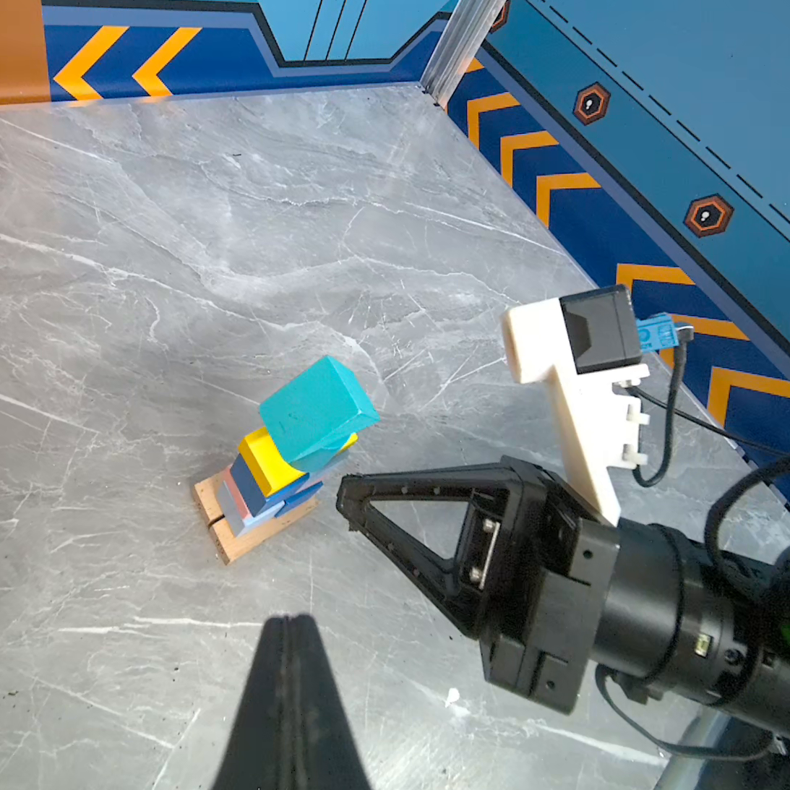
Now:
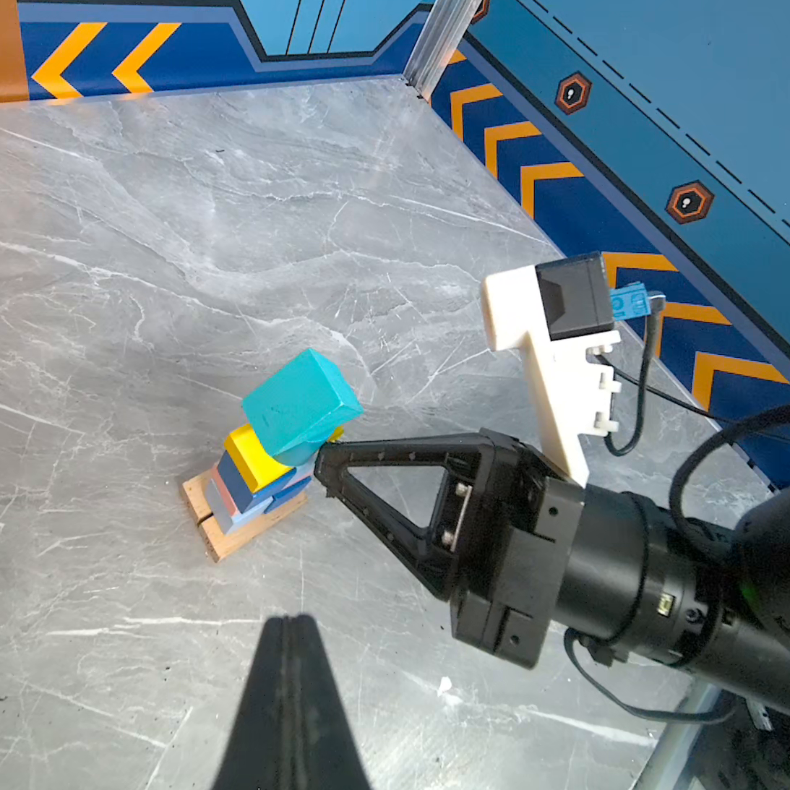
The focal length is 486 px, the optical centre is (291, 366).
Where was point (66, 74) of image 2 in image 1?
[87, 77]
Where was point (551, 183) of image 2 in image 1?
[567, 193]
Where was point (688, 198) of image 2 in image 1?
[707, 211]
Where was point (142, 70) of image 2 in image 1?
[161, 74]
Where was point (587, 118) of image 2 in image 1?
[606, 129]
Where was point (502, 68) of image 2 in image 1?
[520, 77]
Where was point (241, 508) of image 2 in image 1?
[253, 511]
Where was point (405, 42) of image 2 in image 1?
[423, 50]
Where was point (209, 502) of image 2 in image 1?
[221, 504]
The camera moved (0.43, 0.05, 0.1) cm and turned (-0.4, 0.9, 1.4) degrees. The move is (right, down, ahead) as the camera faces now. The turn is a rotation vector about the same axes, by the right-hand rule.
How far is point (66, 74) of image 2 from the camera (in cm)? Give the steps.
Match in image 1: (87, 77)
Lens distortion: small, but non-square pixels can throw off triangulation
Depth by eye ≈ 50.7 cm
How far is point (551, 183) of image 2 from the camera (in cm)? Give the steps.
Match in image 1: (567, 193)
Lens distortion: small, but non-square pixels can throw off triangulation
Depth by eye ≈ 69.7 cm
